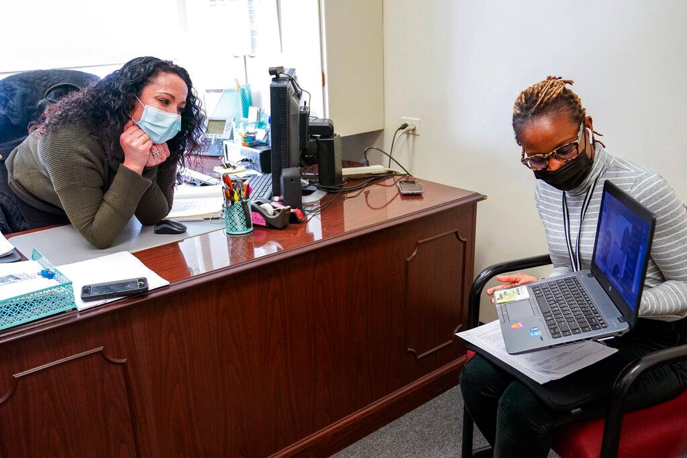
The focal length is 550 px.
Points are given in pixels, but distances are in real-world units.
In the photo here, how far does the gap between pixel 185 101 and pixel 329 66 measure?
802 millimetres

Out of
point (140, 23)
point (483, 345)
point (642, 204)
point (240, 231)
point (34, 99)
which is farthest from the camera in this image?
point (140, 23)

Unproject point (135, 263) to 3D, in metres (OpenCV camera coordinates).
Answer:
(-0.51, 0.08, 1.35)

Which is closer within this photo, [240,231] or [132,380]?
[132,380]

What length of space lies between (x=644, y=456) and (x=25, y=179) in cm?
171

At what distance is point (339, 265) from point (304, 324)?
0.63ft

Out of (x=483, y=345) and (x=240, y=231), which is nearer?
(x=483, y=345)

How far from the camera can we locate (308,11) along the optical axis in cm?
220

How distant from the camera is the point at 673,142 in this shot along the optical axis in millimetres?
1561

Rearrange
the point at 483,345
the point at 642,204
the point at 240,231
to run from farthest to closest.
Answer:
the point at 240,231, the point at 483,345, the point at 642,204

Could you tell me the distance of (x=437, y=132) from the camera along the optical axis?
2234mm

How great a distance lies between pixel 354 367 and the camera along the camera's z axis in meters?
1.72

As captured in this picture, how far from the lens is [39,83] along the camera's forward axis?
84.0 inches

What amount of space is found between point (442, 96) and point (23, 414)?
1.74 meters

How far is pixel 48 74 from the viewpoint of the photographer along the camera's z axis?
7.09 feet

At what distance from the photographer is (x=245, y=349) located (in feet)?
4.74

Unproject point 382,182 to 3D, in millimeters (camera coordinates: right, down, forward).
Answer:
(147, -176, 2057)

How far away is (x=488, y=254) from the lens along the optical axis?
220 centimetres

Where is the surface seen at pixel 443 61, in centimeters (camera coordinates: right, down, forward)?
(39, -65, 213)

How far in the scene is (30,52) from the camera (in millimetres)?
2529

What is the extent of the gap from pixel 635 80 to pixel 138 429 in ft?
5.43

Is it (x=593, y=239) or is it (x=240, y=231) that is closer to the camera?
(x=593, y=239)

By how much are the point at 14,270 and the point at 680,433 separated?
145 centimetres
